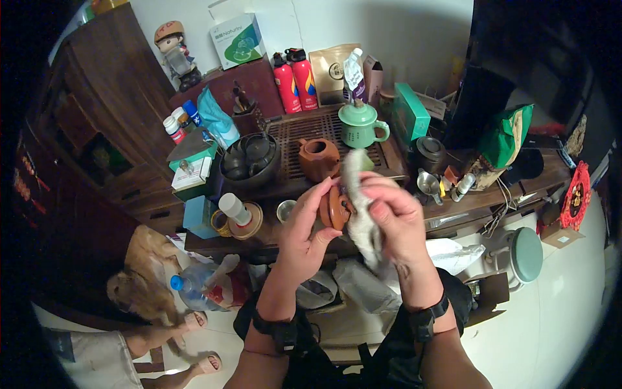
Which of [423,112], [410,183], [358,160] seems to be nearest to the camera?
[358,160]

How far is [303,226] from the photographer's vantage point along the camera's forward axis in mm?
226

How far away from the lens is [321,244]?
0.241m

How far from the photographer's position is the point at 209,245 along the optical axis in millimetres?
570

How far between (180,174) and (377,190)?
571mm

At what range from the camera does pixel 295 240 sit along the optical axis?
0.228m

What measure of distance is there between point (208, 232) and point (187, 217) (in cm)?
7.7

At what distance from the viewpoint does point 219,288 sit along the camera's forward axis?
55.0 centimetres

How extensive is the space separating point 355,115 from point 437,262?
1.696ft

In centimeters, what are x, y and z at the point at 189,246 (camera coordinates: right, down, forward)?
(-42.9, 15.6, 55.2)

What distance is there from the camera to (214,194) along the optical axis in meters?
0.531

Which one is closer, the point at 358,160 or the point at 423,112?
the point at 358,160

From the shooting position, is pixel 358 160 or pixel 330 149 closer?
pixel 358 160

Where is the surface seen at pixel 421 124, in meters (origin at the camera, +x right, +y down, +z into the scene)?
(0.260, -0.189, 0.430)

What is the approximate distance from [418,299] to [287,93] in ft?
2.263

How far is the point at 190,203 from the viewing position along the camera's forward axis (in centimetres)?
48.4

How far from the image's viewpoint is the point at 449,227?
66.7 centimetres

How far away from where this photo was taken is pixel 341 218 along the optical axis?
0.235 metres

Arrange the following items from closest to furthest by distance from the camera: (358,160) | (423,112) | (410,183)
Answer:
(358,160), (423,112), (410,183)

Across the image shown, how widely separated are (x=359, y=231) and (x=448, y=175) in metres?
0.416

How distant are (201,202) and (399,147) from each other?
0.622m

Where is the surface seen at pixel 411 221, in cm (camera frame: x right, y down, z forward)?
(10.9, 2.6, 21.6)
